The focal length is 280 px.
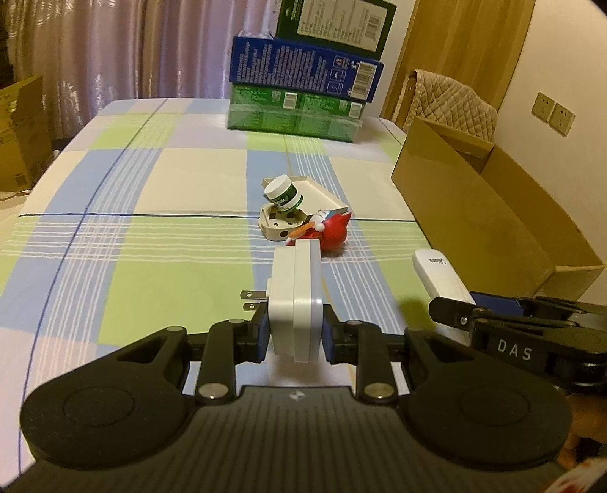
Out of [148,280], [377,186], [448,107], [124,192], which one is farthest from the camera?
[448,107]

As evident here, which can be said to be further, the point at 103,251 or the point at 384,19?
the point at 384,19

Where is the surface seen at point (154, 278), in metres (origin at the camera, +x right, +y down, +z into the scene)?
(-0.141, 0.037, 0.252)

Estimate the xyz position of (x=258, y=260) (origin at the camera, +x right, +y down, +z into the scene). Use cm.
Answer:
(-4.2, 2.0, 29.9)

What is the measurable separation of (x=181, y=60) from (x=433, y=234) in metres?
1.42

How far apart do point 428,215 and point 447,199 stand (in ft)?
0.16

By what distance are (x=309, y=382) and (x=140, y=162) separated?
39.5cm

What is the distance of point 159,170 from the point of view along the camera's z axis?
1.246 feet

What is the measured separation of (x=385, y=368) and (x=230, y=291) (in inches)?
8.34

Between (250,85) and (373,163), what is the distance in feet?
0.90

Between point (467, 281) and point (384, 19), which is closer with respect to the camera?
point (467, 281)

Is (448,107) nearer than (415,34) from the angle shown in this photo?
No

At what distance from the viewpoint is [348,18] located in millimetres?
379

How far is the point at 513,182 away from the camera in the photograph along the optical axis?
407 millimetres

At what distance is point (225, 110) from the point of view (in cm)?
58.3

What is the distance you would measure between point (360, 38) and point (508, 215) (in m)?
0.40

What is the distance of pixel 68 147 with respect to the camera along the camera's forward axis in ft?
1.25

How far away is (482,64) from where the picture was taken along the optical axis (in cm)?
65.0

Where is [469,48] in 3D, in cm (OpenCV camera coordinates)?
(53.7, -60.4, 60.9)

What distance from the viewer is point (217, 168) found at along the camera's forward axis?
409 mm

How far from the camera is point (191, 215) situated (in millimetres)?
327

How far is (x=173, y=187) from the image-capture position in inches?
14.10

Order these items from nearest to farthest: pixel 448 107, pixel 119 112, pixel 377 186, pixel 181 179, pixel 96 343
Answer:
1. pixel 96 343
2. pixel 181 179
3. pixel 377 186
4. pixel 119 112
5. pixel 448 107
